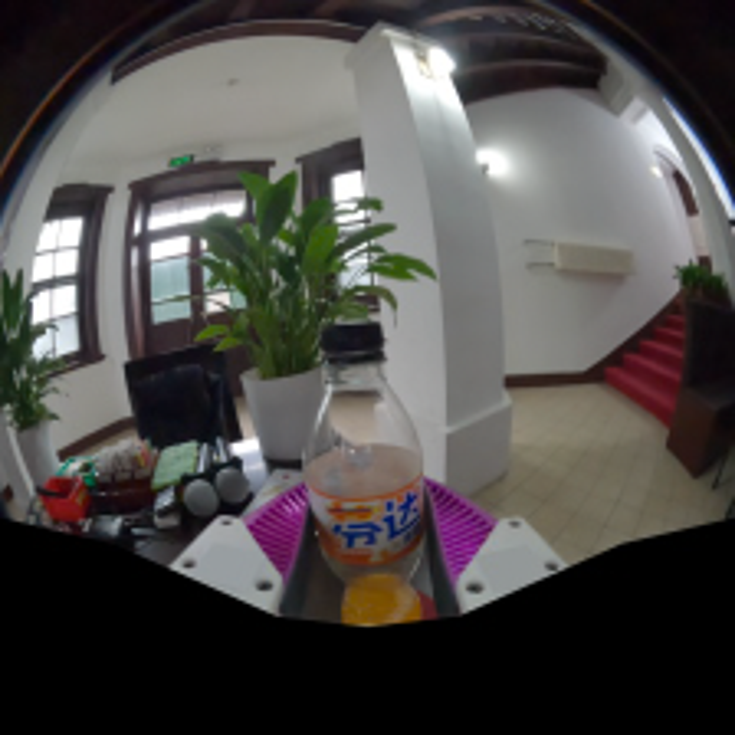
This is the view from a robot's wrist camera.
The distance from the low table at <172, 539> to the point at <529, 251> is 3.171 m.
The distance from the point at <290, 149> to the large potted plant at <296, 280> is 3.822 m.
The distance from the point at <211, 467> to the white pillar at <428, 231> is 1.058 m.
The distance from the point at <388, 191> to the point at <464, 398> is 0.991 m.
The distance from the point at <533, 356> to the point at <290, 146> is 4.021 m.
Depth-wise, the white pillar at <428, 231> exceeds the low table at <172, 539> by 0.774 m.
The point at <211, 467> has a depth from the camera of 0.359 m.
